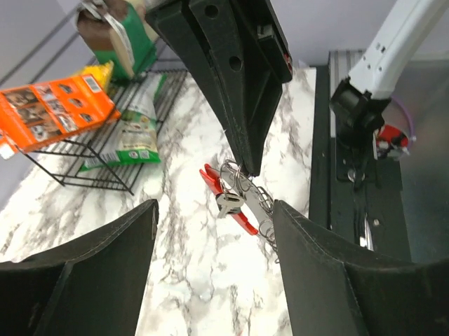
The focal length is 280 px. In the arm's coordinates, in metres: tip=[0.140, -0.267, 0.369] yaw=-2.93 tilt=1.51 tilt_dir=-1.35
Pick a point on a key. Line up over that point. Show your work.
Key: pixel (229, 203)
Spot straight below the gripper: (265, 313)
Offset right in the picture ≈ -0.004 m
Offset up in the picture ≈ 0.039 m
Picture right, in the arm's axes = (cos(yaw), sin(yaw)) = (cos(-2.93), sin(-2.93)) = (-0.978, -0.210)
Picture up, in the arm's axes = (-sin(yaw), cos(yaw)) = (0.210, -0.978)
Move = offset right × picture right + offset up × picture up = -0.004 × (-0.978, -0.210) + 0.039 × (0.210, -0.978) = (0.012, -0.037) m
New position = tip + move = (0.140, -0.267) + (0.012, -0.037) = (0.152, -0.304) m
Distance to move = √(0.012² + (-0.037)²) = 0.039 m
Lined up to begin with (within 0.02 m)? 0.039 ≥ 0.02, so no
